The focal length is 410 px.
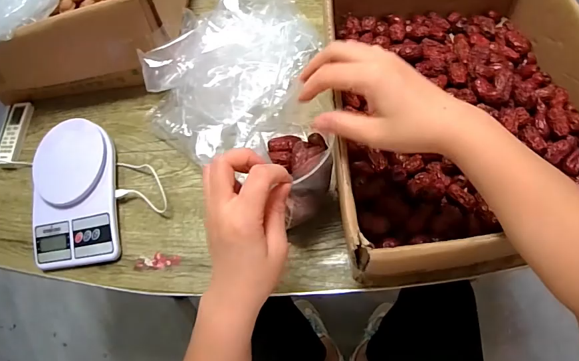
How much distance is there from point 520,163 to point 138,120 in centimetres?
53.9

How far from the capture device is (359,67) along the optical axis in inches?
11.73

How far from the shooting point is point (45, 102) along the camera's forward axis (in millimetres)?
636

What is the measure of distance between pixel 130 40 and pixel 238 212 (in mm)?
364

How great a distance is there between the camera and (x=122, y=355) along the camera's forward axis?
4.080ft

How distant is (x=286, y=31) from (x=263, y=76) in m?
0.089

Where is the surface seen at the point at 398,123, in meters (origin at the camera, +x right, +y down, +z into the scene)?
(0.081, -0.042, 0.295)

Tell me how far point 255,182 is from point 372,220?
170mm

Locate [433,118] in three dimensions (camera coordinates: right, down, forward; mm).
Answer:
(107, -45, 287)

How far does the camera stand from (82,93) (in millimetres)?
620

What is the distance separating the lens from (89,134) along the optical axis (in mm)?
554

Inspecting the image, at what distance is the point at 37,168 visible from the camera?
540 mm

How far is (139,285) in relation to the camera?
19.98 inches

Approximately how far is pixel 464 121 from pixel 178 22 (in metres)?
0.451

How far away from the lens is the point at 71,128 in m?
0.560

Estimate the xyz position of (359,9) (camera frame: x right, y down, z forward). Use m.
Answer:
(0.105, -0.267, 0.593)

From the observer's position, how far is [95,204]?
0.527 meters
